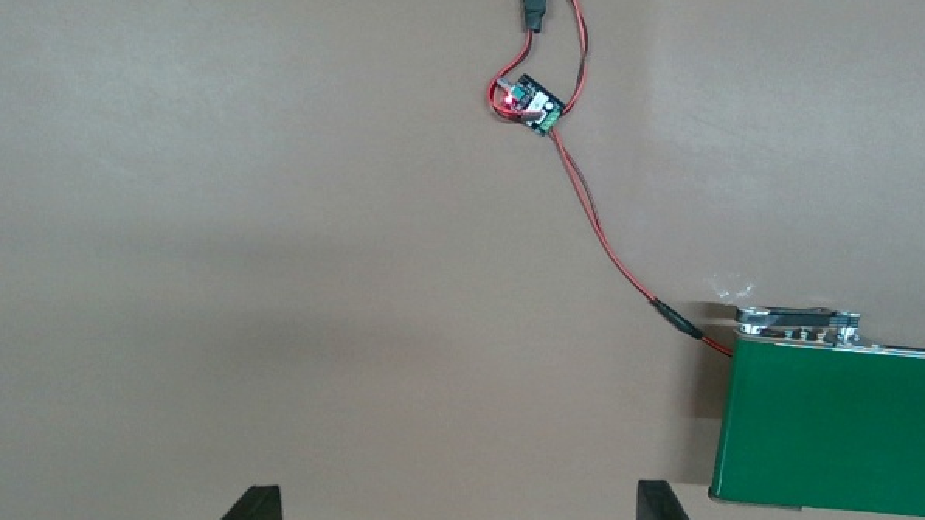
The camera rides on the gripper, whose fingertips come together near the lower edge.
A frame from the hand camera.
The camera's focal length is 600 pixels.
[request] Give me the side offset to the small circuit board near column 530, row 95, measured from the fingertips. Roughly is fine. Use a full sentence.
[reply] In the left-right direction, the small circuit board near column 530, row 95 is displaced from the claw by 0.04 m right.
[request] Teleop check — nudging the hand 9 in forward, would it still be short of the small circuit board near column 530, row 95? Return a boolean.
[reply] true
